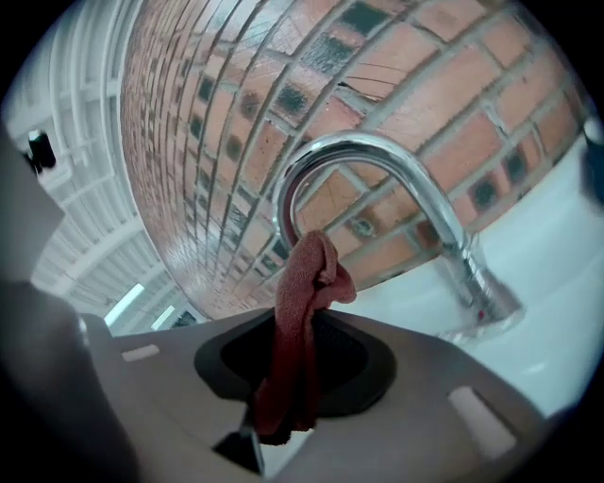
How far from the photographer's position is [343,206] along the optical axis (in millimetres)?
190

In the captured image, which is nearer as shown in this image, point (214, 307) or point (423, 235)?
point (423, 235)

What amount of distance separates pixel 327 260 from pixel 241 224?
10.44 inches

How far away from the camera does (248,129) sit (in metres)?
0.18

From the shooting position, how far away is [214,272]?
0.60m

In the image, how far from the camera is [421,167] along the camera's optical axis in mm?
74

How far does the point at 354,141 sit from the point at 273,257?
285 mm

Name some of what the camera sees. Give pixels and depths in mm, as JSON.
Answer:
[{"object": "dark red cloth", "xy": [309, 279], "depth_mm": 97}, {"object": "curved chrome faucet", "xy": [396, 166], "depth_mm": 80}]

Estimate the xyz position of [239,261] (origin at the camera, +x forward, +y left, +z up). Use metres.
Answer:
(0.416, 0.190, -0.070)

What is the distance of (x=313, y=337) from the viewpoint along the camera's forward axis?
8.9cm

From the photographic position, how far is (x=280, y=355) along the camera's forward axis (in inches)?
3.11

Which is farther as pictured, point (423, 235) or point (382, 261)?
point (382, 261)

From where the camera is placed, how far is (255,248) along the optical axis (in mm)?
337

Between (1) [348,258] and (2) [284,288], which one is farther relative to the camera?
(1) [348,258]

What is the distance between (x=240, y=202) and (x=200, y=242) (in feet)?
1.17

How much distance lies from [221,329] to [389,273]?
0.804 ft

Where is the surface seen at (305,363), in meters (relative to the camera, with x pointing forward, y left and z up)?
(0.081, -0.003, -0.087)

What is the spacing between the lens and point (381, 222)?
0.18m
